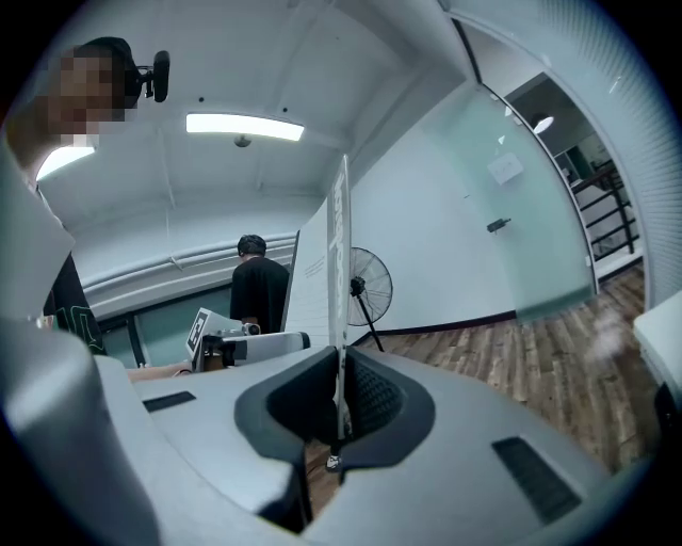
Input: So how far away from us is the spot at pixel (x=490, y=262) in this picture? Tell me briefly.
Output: 126 centimeters.
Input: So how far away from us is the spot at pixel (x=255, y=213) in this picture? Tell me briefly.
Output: 240 centimeters.
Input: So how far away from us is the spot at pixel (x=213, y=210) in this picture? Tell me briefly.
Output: 202 centimeters.
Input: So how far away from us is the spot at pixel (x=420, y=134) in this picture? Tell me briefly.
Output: 143 centimeters.
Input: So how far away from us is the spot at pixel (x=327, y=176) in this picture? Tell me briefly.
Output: 295 centimeters.
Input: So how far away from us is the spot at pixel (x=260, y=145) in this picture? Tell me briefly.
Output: 185 centimeters.
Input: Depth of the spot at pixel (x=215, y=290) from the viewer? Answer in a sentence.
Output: That's 198 centimeters.
